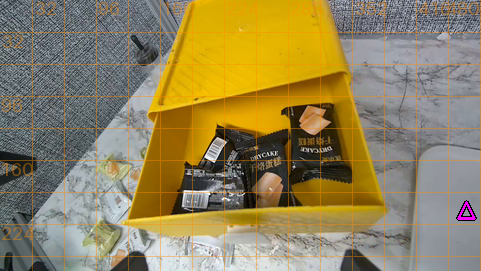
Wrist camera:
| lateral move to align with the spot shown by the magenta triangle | 28.7 cm right |
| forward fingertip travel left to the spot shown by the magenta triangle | 14.4 cm |
